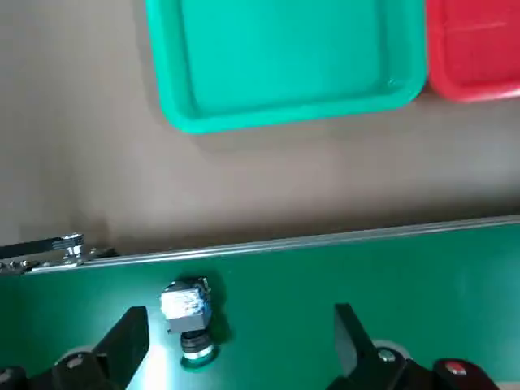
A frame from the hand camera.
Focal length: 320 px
lateral offset of the green cap located at (200, 361) from the gripper fingers?
[A] right by 4.9 cm
[B] left by 4.9 cm
B
For alignment with the green cap located at (200, 361), how much vertical motion in the tool frame does the gripper need?
[A] up by 11.6 cm
[B] down by 11.6 cm
B
Tell me the distance between the camera and the green cap located at (200, 361).
[A] 57.9 cm
[B] 113.9 cm
[C] 224.1 cm
[D] 29.4 cm
D
